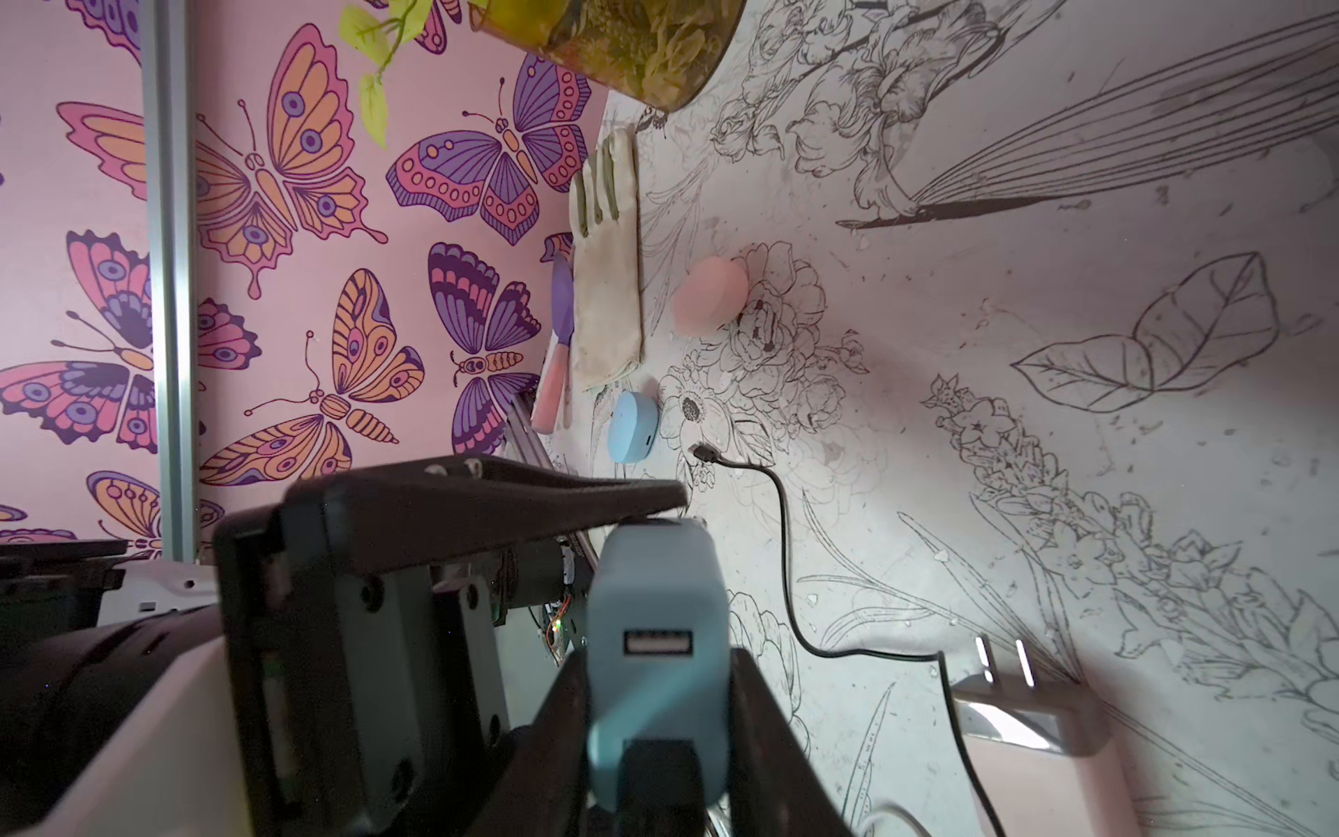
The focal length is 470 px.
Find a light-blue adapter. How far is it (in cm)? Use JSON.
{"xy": [655, 594], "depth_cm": 8.4}
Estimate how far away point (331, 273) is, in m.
0.56
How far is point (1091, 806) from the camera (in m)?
0.14
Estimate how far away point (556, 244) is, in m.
0.67
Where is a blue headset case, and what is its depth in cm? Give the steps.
Pixel: (634, 428)
Opposite edges: (622, 463), (644, 393)
Apparent size = sqrt((644 - 622)**2 + (463 - 393)**2) = 73 px
Physical size ~ 5.8 cm
Distance from the camera = focal length * physical size / apparent size = 470 * 5.8 / 73 = 37.3 cm
